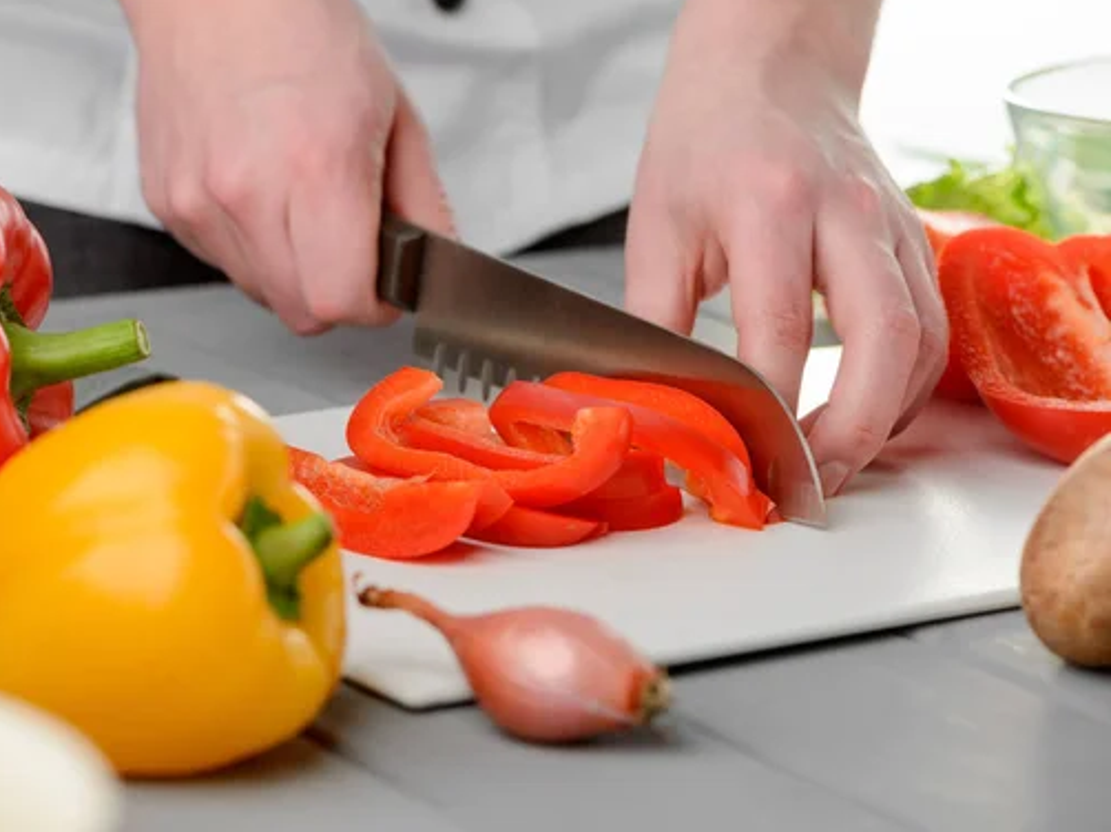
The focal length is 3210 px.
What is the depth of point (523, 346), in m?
1.01
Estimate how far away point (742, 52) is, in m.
1.07
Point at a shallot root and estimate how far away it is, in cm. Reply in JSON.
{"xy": [543, 669], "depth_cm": 76.0}
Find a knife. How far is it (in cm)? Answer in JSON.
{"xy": [578, 337], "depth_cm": 98.4}
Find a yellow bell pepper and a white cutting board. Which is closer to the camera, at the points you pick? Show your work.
Yellow bell pepper: pixel (153, 580), depth ≈ 73.0 cm
White cutting board: pixel (735, 574), depth ≈ 88.8 cm
Compare the depths: 73.0 < 88.8
Closer to the camera: yellow bell pepper
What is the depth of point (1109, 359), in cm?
104.0
